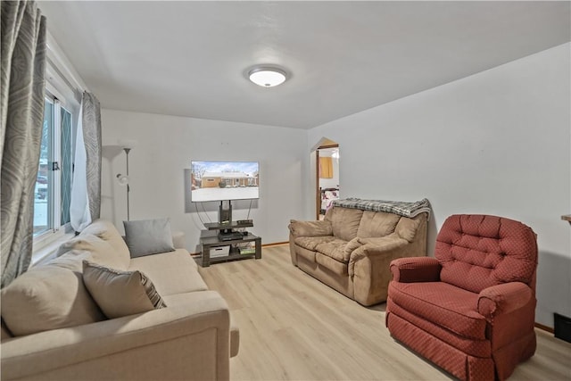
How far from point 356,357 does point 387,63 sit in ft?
8.11

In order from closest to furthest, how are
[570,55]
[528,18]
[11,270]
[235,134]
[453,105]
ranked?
1. [11,270]
2. [528,18]
3. [570,55]
4. [453,105]
5. [235,134]

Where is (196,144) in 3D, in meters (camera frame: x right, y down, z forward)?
(-1.50, -0.79, 4.68)

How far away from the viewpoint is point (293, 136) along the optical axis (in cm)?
553

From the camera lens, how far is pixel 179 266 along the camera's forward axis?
2.64 meters

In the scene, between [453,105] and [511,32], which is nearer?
[511,32]

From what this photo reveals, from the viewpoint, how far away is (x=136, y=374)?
47.5 inches

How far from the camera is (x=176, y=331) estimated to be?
1277 millimetres

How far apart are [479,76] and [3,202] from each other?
12.2 feet

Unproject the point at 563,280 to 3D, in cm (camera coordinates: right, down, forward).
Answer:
(227, 73, 225)

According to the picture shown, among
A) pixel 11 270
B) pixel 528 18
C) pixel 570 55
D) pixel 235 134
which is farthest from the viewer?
pixel 235 134

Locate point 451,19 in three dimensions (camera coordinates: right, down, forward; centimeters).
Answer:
(111, -114, 184)

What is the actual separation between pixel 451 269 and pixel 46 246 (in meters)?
3.36

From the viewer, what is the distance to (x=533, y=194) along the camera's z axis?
240 cm

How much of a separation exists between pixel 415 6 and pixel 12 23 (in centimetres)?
209

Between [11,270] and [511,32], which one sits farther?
[511,32]

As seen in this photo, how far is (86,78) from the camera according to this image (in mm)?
2801

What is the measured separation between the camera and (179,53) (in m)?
2.30

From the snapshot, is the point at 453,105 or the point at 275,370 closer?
the point at 275,370

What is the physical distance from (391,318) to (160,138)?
13.3ft

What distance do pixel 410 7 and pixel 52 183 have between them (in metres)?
3.31

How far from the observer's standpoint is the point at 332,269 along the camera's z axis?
3.14 meters

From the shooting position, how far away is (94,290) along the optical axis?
1.35 meters
